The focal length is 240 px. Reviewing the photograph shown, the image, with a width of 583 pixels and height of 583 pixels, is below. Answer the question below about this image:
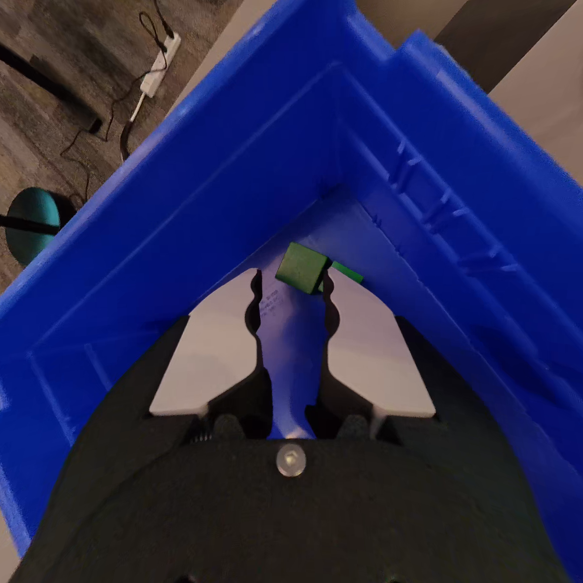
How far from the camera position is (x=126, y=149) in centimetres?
110.9

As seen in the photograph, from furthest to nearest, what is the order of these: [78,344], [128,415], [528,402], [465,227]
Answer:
[78,344] > [528,402] > [465,227] > [128,415]

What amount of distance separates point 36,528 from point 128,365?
0.265 feet

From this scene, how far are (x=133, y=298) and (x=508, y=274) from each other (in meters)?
0.175

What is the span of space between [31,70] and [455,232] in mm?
1750

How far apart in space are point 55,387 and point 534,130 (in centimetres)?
29.9

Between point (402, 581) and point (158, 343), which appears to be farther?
point (158, 343)

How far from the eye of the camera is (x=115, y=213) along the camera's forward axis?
0.092m

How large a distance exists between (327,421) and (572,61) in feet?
0.825

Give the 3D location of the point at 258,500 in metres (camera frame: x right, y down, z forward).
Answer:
(-0.006, 0.037, 0.043)

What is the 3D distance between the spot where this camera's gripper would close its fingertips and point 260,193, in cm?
4.6

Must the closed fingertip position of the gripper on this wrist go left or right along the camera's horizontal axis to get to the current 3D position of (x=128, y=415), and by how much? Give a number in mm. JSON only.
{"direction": "left", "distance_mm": 41}

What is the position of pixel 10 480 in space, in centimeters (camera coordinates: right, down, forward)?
(-11.7, 7.9, 10.2)

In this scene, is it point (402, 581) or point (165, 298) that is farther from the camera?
point (165, 298)

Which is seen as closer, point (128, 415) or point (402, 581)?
point (402, 581)

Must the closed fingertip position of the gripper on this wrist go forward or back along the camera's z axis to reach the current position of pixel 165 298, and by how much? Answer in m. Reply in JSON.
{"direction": "forward", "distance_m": 0.020}

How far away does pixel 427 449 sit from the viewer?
0.054 metres

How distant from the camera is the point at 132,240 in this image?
0.354 ft

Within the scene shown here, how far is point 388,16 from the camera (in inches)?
6.24

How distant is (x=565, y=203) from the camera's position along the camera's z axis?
52 mm

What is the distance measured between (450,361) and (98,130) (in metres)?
1.627

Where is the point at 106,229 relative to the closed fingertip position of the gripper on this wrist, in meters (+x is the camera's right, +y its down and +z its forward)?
(-0.073, -0.014, -0.047)

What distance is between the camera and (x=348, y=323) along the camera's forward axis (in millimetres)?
89

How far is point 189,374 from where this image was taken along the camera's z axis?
0.070 meters

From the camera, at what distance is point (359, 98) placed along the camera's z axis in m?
0.089

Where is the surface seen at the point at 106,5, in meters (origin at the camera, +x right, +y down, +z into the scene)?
(-0.862, -1.332, 1.139)

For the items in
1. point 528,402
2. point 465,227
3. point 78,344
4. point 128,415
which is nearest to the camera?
point 128,415
